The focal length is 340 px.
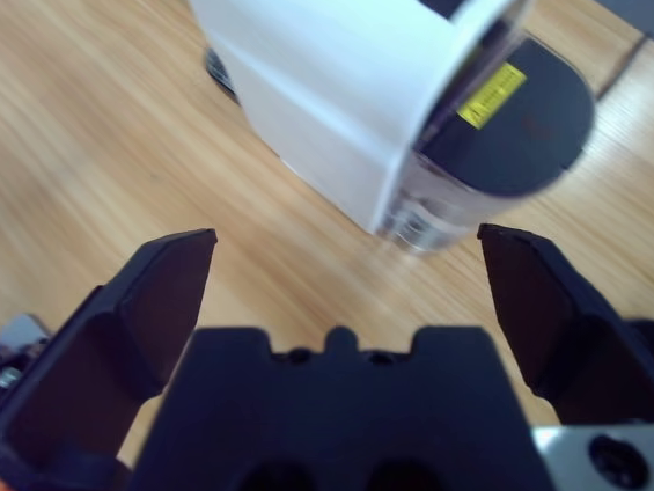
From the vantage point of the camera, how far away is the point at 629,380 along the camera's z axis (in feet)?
0.195

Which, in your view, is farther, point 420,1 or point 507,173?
point 507,173

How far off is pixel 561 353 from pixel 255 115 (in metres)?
0.308

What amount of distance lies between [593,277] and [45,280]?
0.529 m

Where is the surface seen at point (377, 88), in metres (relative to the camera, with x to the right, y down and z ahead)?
(0.025, -0.076, 0.167)

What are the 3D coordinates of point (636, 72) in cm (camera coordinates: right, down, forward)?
(36.0, -20.2, 37.6)

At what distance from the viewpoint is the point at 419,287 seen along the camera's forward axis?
32.6 centimetres

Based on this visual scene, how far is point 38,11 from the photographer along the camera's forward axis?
42.4cm

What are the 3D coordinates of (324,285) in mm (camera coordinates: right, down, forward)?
(-2, 38, 330)

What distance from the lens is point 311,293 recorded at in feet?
1.076

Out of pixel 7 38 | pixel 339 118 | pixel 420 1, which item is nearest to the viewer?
pixel 420 1

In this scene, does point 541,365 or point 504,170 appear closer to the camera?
point 541,365

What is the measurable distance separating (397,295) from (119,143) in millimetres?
329

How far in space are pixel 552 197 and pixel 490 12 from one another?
0.270 m

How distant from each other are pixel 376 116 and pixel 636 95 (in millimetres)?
390

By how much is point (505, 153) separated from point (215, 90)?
32.5 cm

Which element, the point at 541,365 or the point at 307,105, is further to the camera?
the point at 307,105

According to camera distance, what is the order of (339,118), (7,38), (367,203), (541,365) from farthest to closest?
(7,38) > (367,203) > (339,118) > (541,365)

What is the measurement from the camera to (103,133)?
0.377m

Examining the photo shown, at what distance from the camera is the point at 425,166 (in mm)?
182

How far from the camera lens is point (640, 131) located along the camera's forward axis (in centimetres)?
35.7

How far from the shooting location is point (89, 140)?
0.375m

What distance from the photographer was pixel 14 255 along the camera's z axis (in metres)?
0.346
